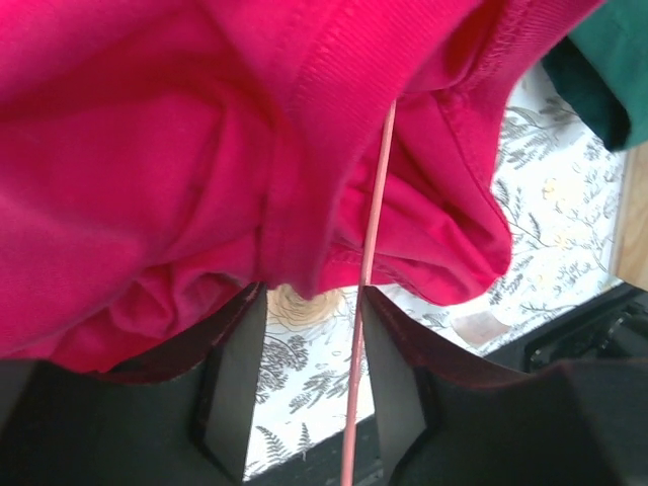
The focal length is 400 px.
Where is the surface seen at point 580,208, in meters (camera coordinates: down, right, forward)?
(-0.025, 0.174, 0.258)

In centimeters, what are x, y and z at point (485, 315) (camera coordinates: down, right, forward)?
(4.5, 11.2, 26.0)

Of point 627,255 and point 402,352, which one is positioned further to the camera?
point 627,255

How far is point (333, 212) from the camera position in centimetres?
12.1

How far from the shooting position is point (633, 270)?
28.7 cm

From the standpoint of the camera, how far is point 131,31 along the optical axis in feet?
0.266

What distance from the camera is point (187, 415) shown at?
61 mm

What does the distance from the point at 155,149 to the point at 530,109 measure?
19.3cm

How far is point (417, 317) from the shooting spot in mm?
233

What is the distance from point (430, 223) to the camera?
0.161m

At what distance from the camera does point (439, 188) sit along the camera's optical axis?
6.16 inches

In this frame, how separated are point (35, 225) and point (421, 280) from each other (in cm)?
14.5

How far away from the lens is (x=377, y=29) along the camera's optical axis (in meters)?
0.079

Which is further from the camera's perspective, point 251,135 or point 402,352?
point 251,135

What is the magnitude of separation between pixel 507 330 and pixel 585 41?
0.608ft

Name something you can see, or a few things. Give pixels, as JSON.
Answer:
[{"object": "hanger wire", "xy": [367, 253]}]

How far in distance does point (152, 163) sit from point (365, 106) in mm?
51

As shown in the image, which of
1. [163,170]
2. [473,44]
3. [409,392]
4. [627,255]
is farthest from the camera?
[627,255]
